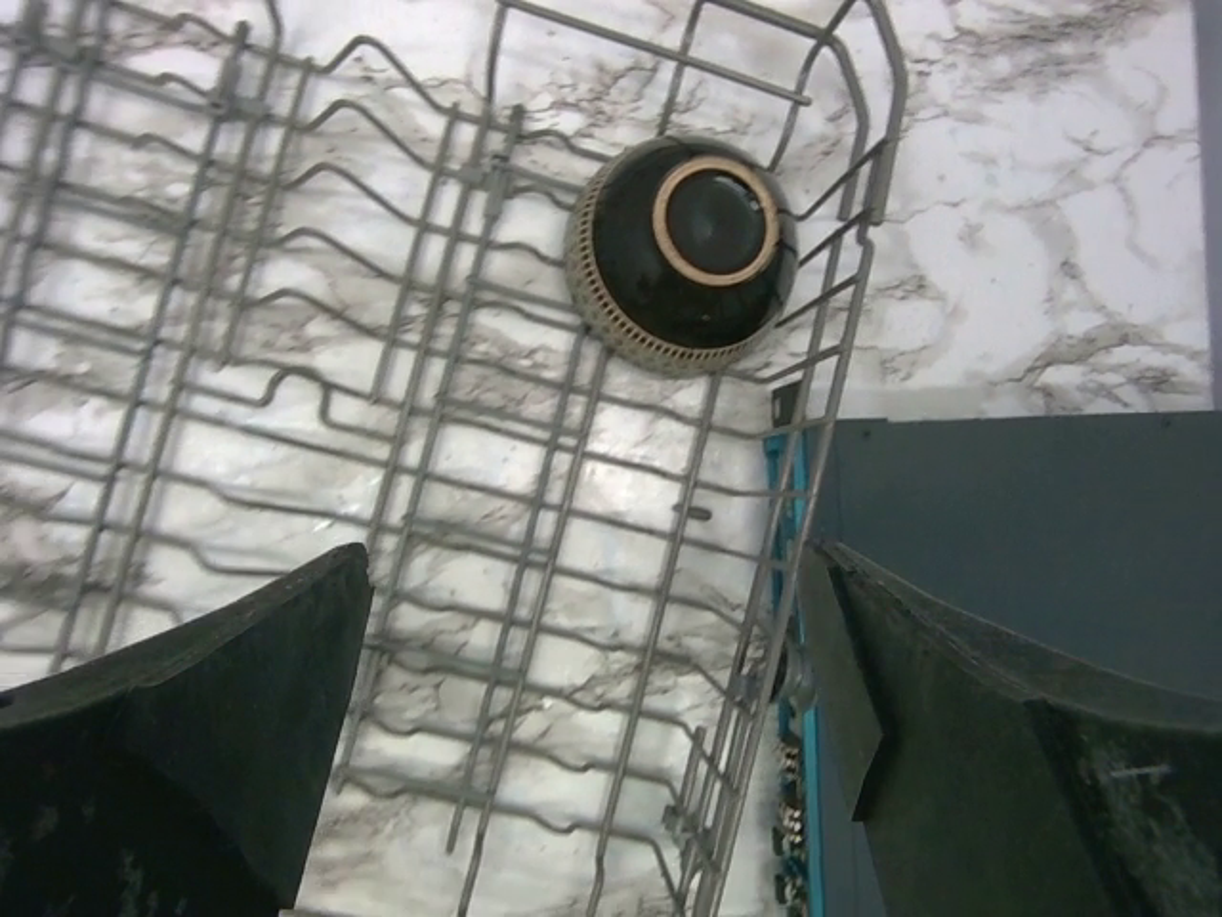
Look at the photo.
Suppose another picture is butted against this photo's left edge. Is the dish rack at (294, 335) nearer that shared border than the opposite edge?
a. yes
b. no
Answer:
a
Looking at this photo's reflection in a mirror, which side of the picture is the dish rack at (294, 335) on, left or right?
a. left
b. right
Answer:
b
